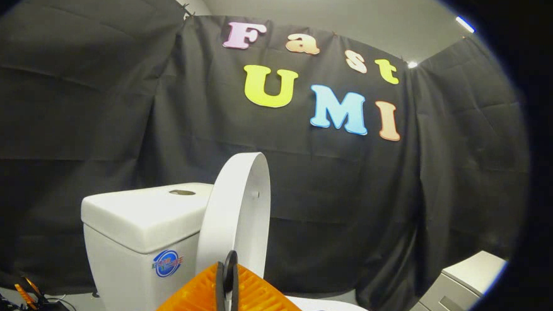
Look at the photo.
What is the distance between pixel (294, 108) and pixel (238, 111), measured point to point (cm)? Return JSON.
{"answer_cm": 32.5}

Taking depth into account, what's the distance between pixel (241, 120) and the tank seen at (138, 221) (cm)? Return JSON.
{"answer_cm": 100.6}

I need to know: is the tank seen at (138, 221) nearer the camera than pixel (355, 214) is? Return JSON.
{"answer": true}

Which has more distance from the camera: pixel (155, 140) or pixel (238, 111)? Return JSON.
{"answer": "pixel (238, 111)"}

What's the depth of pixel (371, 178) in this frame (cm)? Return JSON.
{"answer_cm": 113.2}

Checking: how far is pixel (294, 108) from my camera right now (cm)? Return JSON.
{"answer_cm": 117.5}

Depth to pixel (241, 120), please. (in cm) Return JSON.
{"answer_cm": 110.9}

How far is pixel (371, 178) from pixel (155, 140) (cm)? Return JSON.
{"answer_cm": 122.9}

